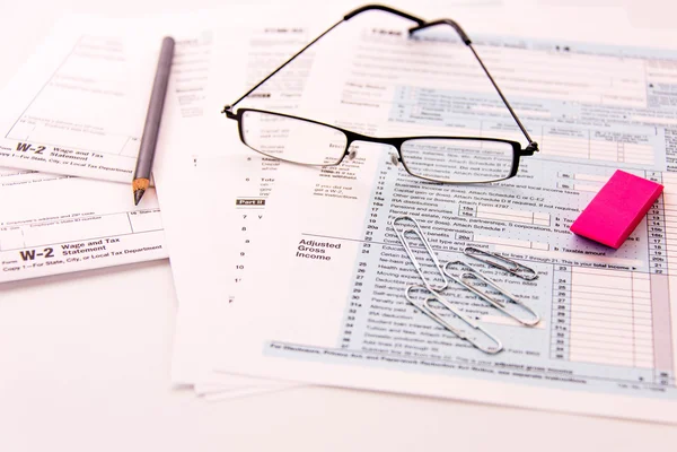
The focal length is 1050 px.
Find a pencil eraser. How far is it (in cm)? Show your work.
Position in the image: (616, 209)
Edge pixels: (583, 236), (650, 181)
Size in pixels = √((650 - 583)² + (236 - 181)²) = 87 px
Actual size ≈ 3.6 cm
Distance from the camera = focal length × actual size / size in pixels = 1050 × 3.6 / 87 = 43.4 cm
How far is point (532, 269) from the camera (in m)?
0.427
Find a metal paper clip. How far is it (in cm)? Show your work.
Position in the image: (455, 312)
Edge pixels: (406, 288), (500, 350)
Size in pixels = √((500 - 406)² + (350 - 288)²) = 113 px
Actual size ≈ 4.5 cm
Distance from the camera = focal length × actual size / size in pixels = 1050 × 4.5 / 113 = 41.8 cm
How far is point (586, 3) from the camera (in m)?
0.547
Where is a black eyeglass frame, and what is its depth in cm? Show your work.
Position in the image: (380, 140)
Edge pixels: (238, 129), (532, 154)
Size in pixels = √((532 - 238)² + (154 - 129)²) = 295 px
Actual size ≈ 13.1 cm
Distance from the camera = focal length × actual size / size in pixels = 1050 × 13.1 / 295 = 46.6 cm
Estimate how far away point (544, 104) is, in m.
0.492
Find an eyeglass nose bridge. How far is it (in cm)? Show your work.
Position in the image: (374, 140)
Edge pixels: (346, 142), (398, 149)
Size in pixels = √((398 - 346)² + (149 - 142)²) = 52 px
Actual size ≈ 2.3 cm
Distance from the camera = focal length × actual size / size in pixels = 1050 × 2.3 / 52 = 46.4 cm
